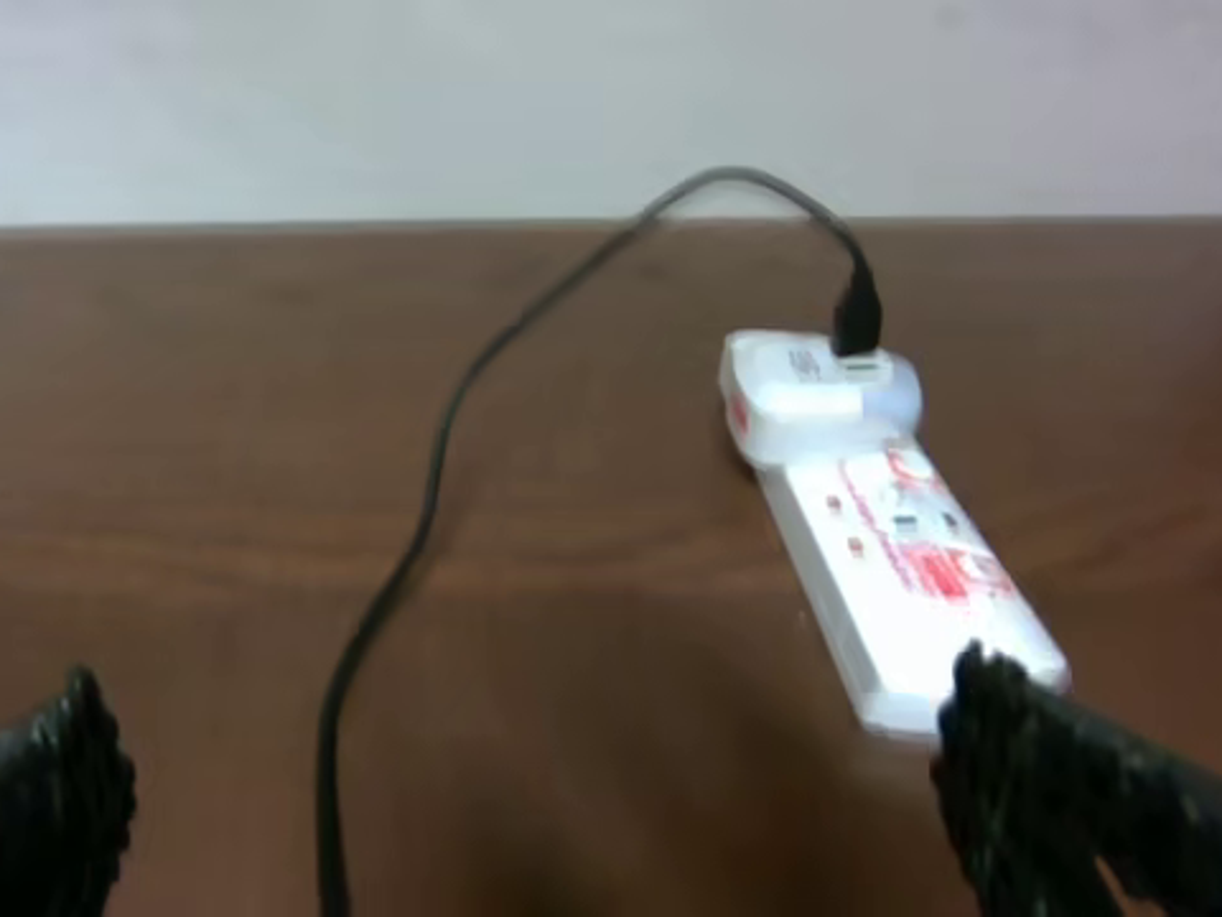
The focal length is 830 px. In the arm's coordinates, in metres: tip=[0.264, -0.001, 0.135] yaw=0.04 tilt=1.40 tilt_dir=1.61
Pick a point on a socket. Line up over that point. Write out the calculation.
Socket: pixel (884, 520)
Going straight down, the gripper lands: below the image
Offset right in the image ≈ 0.130 m
Offset up in the image ≈ 0.171 m
Image right, in the arm's axes = (cos(yaw), sin(yaw)) = (cos(0.04), sin(0.04)) = (0.999, 0.040)
Image up, in the arm's axes = (-sin(yaw), cos(yaw)) = (-0.040, 0.999)
Move = offset right × image right + offset up × image up = 0.130 × (0.999, 0.040) + 0.171 × (-0.040, 0.999) = (0.123, 0.176) m
Target = tip + move = (0.264, -0.001) + (0.123, 0.176) = (0.387, 0.175) m
Distance to move = √(0.123² + 0.176²) = 0.215 m
Lined up to begin with (within 0.02 m)? 0.215 ≥ 0.02, so no
